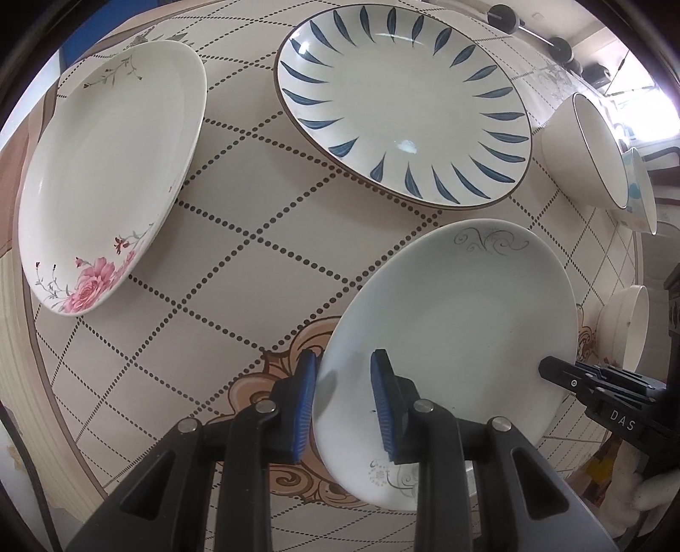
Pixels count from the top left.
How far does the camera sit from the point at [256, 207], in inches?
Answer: 8.7 inches
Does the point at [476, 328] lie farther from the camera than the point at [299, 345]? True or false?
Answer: false
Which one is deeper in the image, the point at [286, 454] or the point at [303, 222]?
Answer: the point at [303, 222]
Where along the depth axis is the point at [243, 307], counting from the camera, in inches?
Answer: 8.9 inches
